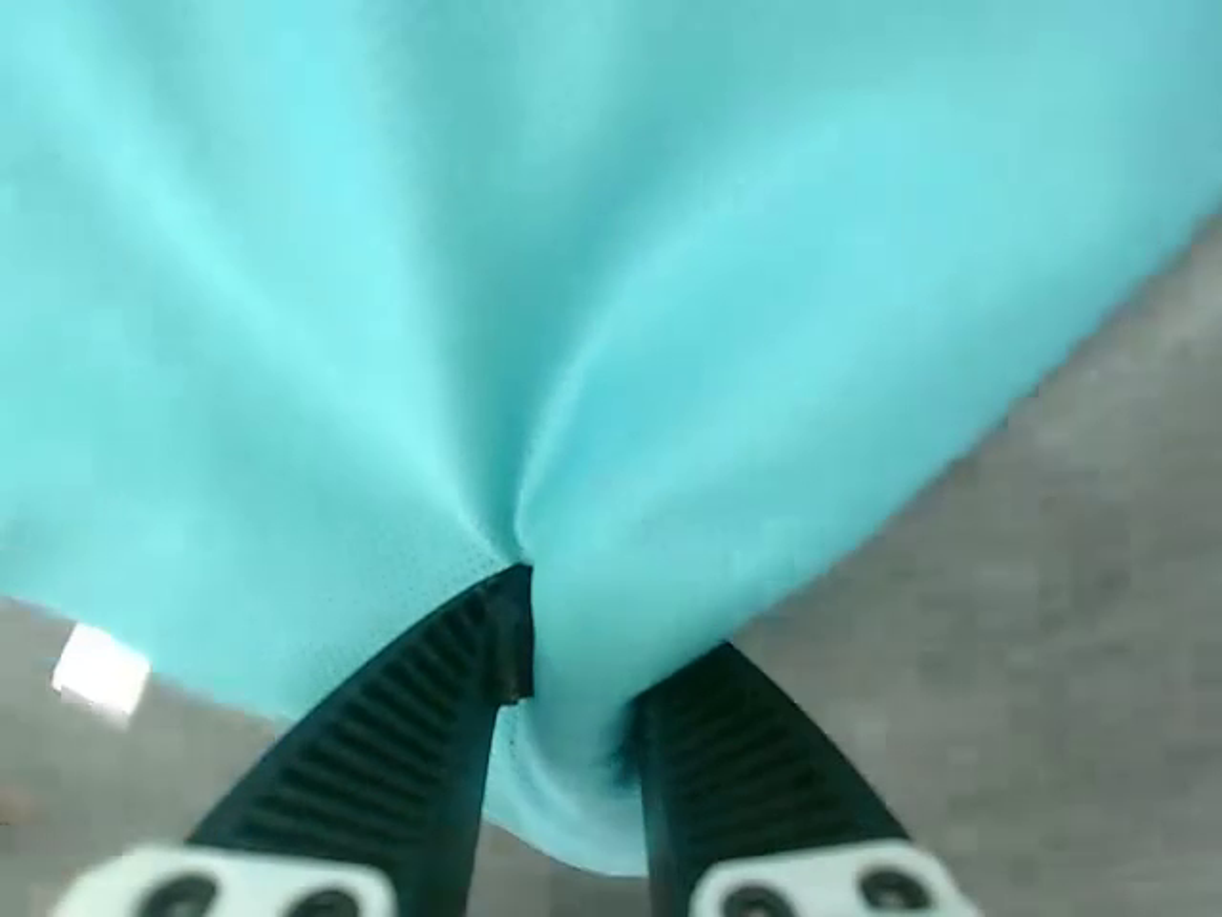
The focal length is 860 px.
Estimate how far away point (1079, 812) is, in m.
0.15
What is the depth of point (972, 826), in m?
0.16
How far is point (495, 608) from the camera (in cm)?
12.0
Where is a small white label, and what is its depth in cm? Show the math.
Position in the image: (102, 671)
Edges: (61, 652), (143, 698)
Apparent size = √((143 − 61)² + (698 − 652)²) = 94 px
True size ≈ 1.8 cm
Depth = focal length × true size ÷ apparent size = 860 × 1.8 ÷ 94 = 16.5 cm
